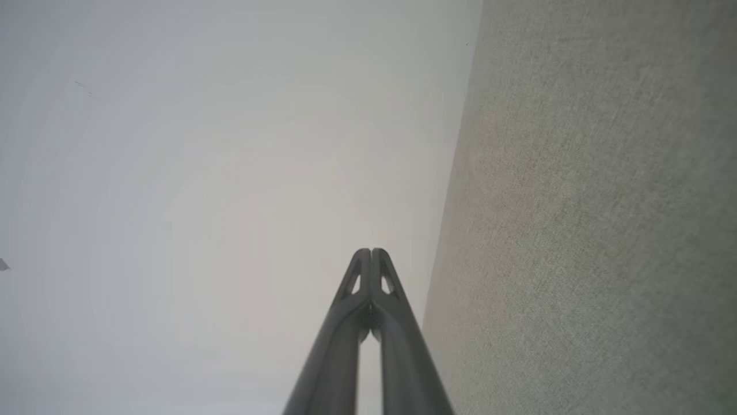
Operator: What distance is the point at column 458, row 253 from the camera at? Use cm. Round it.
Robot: 33 cm
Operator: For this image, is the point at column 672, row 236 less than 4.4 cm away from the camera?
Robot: no
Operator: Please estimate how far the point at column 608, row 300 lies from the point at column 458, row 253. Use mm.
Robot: 198 mm
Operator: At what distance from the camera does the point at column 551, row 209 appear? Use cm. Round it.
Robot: 17 cm
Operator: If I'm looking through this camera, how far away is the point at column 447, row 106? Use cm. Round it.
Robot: 53 cm
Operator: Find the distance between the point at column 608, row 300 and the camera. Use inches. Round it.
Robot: 5 in
